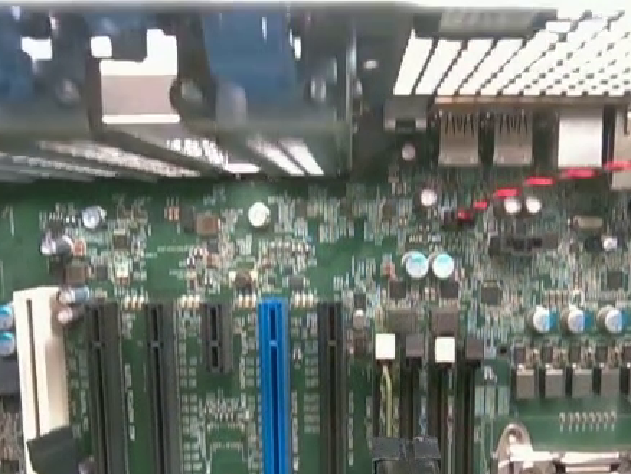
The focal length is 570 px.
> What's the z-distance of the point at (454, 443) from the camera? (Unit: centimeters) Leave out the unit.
20.3
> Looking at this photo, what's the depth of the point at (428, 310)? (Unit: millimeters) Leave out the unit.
203
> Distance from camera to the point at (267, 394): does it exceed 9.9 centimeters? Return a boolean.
true
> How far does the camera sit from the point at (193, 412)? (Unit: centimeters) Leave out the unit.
21.1
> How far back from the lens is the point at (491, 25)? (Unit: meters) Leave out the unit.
0.071
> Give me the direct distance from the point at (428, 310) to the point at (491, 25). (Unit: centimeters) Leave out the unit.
14.4
